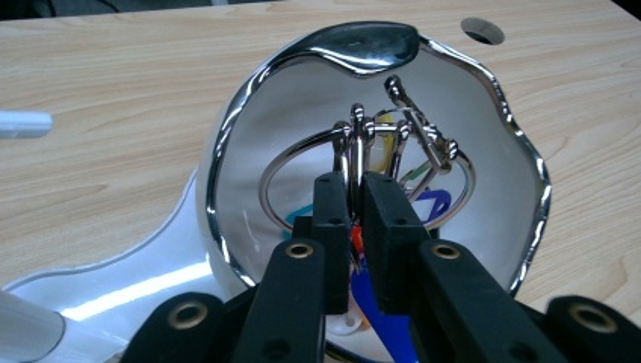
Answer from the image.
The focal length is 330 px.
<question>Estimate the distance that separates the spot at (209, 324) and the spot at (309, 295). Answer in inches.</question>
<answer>Approx. 0.7 in.</answer>
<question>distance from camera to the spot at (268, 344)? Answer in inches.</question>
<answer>Approx. 1.9 in.</answer>
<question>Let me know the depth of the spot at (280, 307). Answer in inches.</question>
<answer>Approx. 2.1 in.</answer>
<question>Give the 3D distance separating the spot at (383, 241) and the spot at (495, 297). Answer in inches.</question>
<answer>Approx. 1.1 in.</answer>
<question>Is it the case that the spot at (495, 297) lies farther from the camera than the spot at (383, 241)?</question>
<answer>No.</answer>
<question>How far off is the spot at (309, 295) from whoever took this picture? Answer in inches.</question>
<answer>Approx. 2.2 in.</answer>
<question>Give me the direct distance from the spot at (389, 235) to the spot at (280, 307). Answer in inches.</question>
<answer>Approx. 1.3 in.</answer>
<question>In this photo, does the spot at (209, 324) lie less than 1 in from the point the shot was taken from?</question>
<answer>No.</answer>
